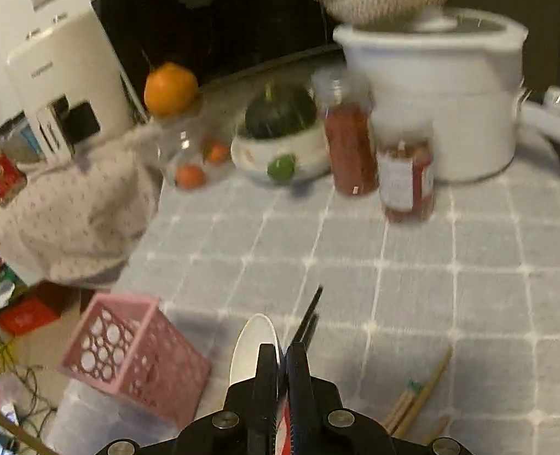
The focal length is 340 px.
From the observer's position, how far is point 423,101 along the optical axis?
0.980ft

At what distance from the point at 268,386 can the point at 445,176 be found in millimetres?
347

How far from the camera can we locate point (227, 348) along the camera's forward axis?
294mm

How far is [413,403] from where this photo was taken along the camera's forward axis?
0.209 metres

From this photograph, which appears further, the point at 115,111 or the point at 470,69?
the point at 115,111

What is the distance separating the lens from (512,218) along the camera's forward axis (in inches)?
11.90

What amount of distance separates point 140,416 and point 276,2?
23.17 inches

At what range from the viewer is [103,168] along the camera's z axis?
22.61 inches

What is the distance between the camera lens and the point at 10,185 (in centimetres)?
59.4

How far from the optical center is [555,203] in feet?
0.964

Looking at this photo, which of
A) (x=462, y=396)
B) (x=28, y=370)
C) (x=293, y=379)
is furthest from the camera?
(x=28, y=370)

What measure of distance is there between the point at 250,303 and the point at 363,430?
263 mm

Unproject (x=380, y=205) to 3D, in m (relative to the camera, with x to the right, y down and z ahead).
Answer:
(0.115, -0.027, 0.378)

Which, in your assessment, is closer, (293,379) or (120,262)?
(293,379)

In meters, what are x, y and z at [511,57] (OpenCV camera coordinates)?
(0.229, -0.180, 0.249)

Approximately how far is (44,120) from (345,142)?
1.701ft

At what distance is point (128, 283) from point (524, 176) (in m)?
0.523

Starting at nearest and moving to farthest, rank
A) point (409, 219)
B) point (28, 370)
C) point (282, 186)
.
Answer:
point (409, 219)
point (282, 186)
point (28, 370)

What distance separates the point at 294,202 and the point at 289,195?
19 millimetres

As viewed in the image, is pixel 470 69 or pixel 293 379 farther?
pixel 470 69

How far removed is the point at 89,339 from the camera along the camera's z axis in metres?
0.232

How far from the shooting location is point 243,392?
0.087 m

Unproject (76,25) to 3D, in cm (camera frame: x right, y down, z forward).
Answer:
(-37.7, -39.4, 46.5)
